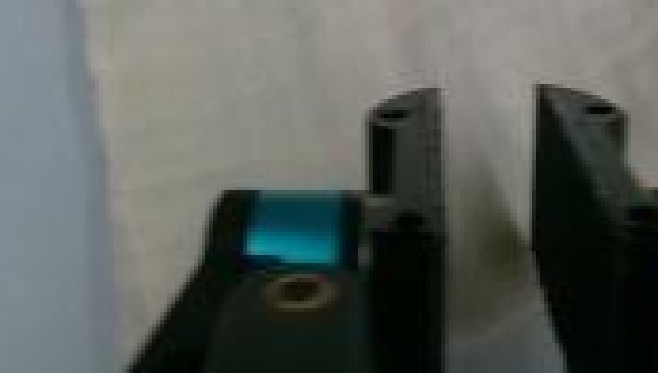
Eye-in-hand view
Input: depth from camera for the spot at pixel (416, 234)
No need to be exact.
Output: About 0.07 m.
Input: If I'm looking through this camera, how far away is the spot at pixel (13, 188)? No need to be exact.
Output: 0.14 m or so.
Input: How far do you reckon the spot at pixel (355, 146) is from the spot at pixel (13, 188)? No need to be exact.
Output: They're about 0.06 m apart.
Input: Let me know the depth of the spot at pixel (355, 146). No need to be exact.
Output: It's 0.13 m away.
Input: Any idea how far the spot at pixel (416, 234) is from the spot at pixel (237, 169)? No need to be exact.
Output: Around 0.06 m, point to point.
Input: Which of the spot at pixel (55, 127) and the spot at pixel (511, 336) is at the front, depth-wise?
Output: The spot at pixel (511, 336), by the look of it.
